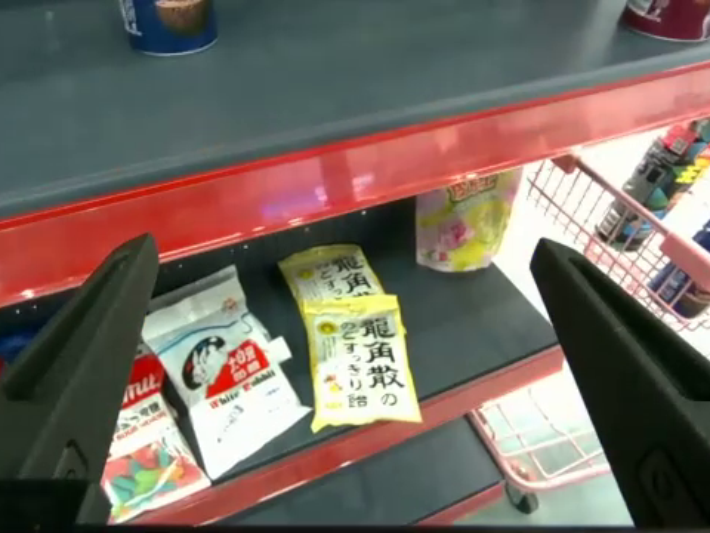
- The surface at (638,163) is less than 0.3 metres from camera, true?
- No.
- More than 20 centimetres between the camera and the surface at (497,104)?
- Yes.
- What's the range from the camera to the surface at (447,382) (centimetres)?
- 64.2 centimetres.
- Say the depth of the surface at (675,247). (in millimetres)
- 560 millimetres.
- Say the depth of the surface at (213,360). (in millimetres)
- 581 millimetres.
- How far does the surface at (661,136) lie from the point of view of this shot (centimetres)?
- 63.1 centimetres.
